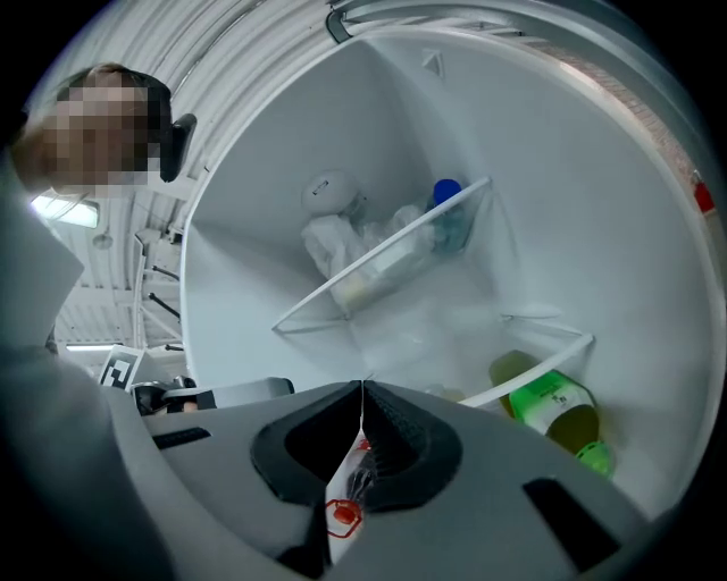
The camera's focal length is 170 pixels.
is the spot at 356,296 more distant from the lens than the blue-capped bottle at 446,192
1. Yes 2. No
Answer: 1
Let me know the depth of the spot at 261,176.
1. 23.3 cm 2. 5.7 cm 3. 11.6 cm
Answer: 1
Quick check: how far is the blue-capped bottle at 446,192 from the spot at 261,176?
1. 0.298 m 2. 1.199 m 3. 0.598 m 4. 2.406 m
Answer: 1
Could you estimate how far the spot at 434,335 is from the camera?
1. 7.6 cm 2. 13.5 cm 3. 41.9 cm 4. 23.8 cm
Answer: 3
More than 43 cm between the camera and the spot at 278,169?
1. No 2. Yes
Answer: 1
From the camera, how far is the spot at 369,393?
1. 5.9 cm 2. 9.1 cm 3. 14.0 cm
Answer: 2
